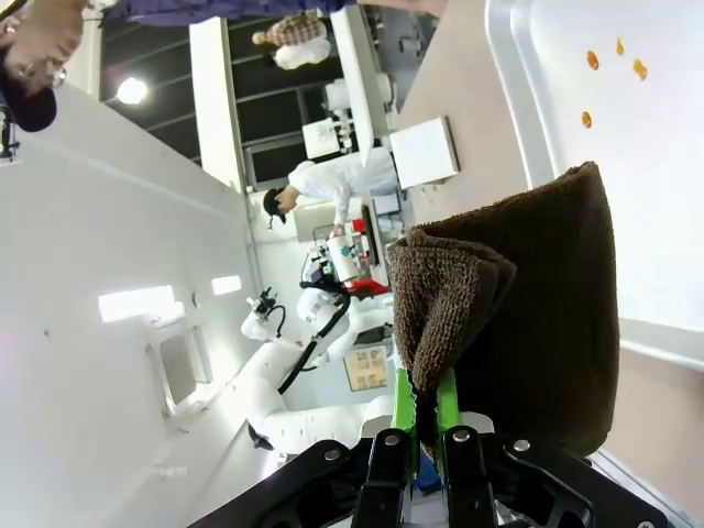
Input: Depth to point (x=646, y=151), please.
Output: Estimated at 21.9 cm.
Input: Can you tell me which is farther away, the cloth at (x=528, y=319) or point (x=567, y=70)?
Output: Point (x=567, y=70), I'd say.
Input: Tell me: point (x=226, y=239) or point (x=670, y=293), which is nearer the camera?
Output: Point (x=670, y=293), I think.
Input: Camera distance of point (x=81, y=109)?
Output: The depth is 209.5 cm.
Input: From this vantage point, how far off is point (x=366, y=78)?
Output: Looks like 186.5 cm.
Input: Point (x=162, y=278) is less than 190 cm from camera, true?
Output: no
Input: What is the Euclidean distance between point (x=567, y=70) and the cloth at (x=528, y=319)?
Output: Just about 28.5 cm.
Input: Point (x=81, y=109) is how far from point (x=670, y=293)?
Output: Around 295.1 cm, point to point.
